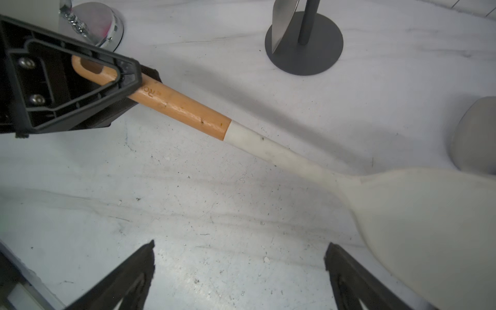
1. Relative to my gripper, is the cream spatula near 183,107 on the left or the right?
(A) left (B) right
(A) left
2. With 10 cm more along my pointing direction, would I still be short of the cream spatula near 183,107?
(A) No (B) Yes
(A) No
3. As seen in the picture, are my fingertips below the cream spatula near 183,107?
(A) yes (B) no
(A) yes
